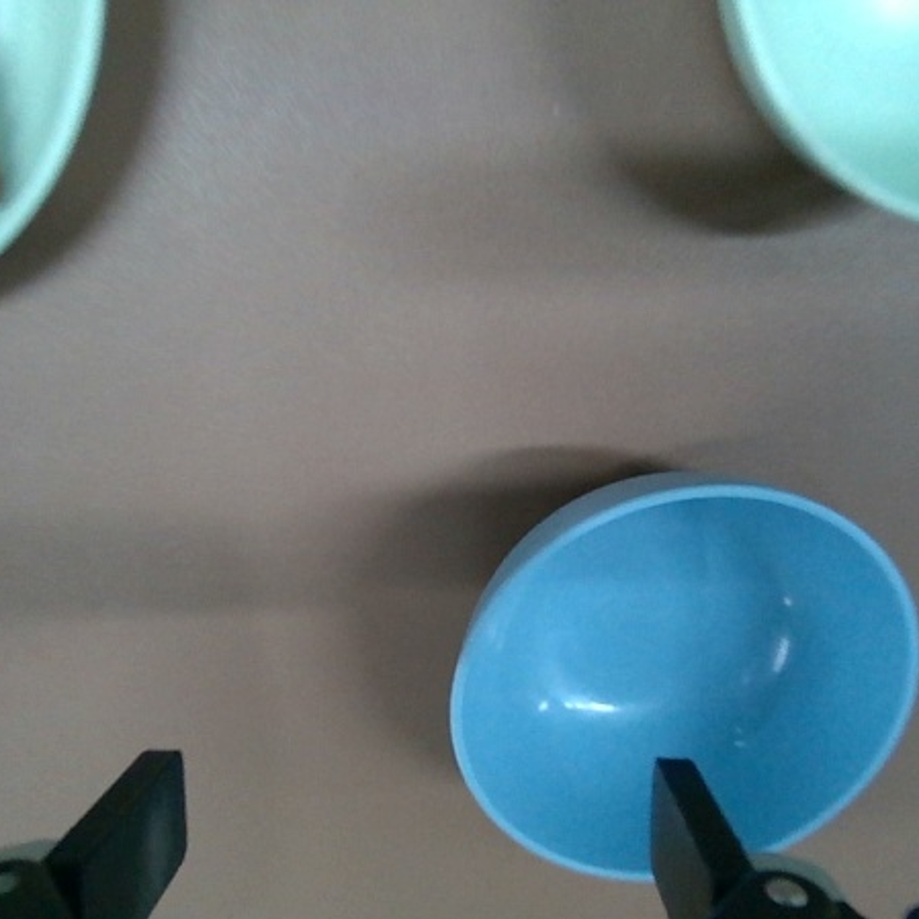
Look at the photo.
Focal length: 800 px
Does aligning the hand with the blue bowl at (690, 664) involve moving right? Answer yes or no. Yes
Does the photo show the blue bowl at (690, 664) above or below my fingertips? Above
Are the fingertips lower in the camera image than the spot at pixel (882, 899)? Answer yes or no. No
